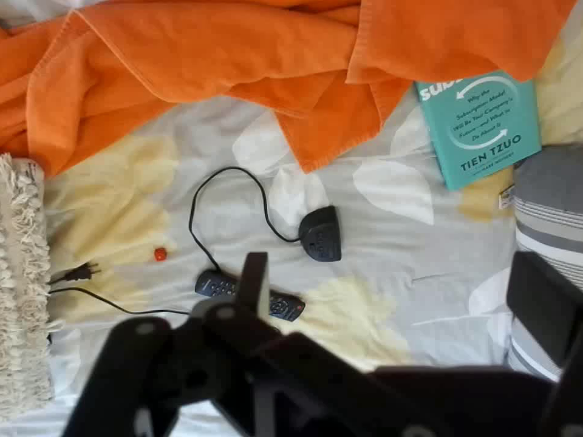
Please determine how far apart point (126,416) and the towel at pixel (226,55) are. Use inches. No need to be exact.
It's about 19 inches.
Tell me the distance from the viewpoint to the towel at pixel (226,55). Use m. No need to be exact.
It's roughly 0.50 metres from the lens.
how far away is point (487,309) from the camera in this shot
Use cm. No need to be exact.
Approximately 98 centimetres.
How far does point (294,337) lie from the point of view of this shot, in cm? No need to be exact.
Close to 10 centimetres.
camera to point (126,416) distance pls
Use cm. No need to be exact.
About 8 centimetres.
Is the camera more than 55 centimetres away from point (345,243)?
yep
